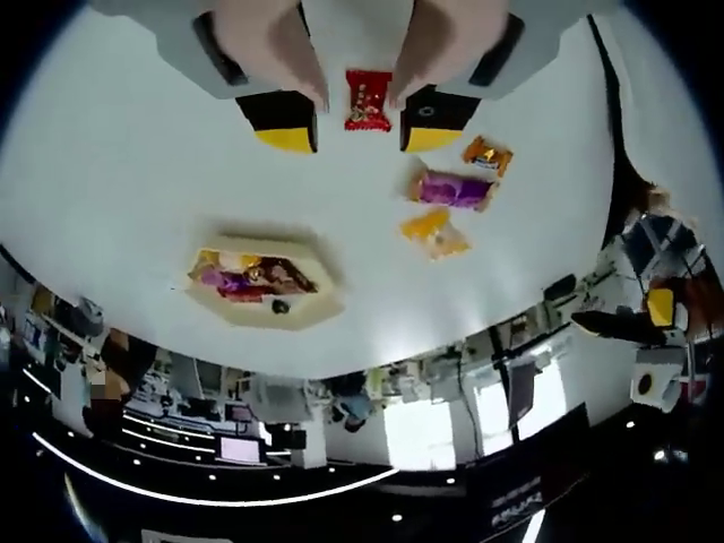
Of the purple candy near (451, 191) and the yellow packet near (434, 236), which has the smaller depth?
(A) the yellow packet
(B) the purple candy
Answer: (B)
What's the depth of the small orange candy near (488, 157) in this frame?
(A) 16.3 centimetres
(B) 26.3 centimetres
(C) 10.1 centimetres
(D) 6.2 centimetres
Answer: (A)
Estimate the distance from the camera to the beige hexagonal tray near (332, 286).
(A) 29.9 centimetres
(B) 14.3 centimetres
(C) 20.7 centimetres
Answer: (A)
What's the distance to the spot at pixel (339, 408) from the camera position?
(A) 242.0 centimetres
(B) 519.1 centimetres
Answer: (A)
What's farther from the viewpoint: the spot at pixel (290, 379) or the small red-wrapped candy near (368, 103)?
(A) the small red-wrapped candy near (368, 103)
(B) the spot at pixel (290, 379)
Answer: (B)
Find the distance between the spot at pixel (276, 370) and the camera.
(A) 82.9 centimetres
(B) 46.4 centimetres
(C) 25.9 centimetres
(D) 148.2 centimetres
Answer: (A)
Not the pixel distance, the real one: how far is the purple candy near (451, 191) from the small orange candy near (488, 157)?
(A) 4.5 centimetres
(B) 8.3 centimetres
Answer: (A)
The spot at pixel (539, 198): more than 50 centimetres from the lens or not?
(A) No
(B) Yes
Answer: (A)
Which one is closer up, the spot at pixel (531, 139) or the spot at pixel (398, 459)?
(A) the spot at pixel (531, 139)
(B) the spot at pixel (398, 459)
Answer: (A)
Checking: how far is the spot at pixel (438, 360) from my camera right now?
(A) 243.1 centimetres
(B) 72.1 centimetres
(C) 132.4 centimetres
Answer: (A)
